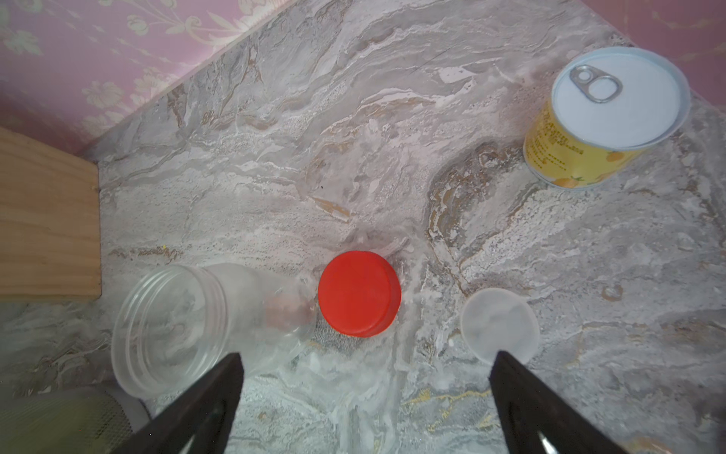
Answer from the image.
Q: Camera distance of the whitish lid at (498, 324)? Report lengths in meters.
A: About 0.20 m.
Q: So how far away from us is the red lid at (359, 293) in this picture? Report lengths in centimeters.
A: About 21 cm.
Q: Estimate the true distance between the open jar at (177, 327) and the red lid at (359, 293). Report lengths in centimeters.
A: About 12 cm.
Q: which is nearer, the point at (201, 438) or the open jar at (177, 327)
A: The point at (201, 438).
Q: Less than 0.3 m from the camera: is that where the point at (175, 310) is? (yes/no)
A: Yes.
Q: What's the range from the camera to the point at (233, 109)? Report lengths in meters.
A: About 0.35 m.
